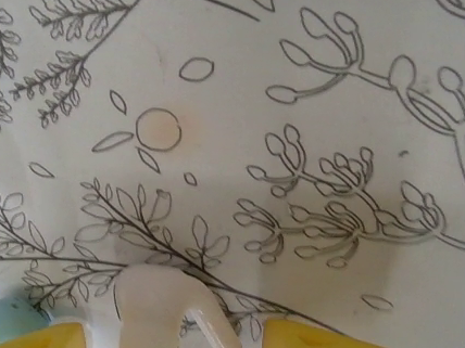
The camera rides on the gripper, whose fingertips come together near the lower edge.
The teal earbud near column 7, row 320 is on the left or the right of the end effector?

Left.

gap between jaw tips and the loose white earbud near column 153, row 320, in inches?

Around 0.3 inches.

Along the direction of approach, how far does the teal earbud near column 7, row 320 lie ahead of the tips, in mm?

Around 6 millimetres.

